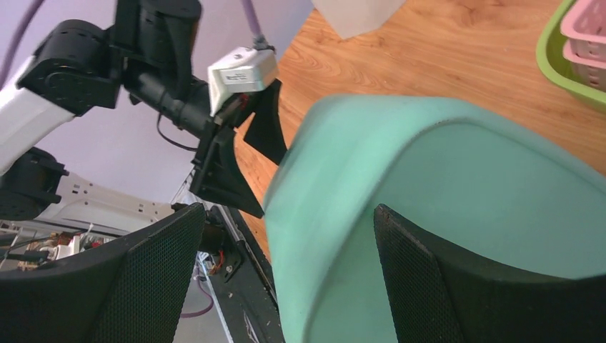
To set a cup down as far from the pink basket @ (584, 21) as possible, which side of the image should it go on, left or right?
left
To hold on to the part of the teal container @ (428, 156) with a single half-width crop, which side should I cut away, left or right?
left
